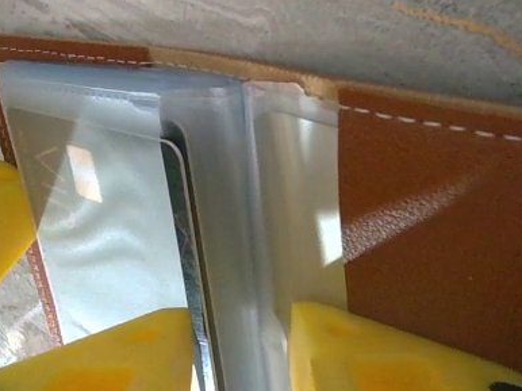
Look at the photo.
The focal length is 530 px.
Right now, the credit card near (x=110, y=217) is 3 centimetres from the gripper tips.
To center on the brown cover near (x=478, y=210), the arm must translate right.
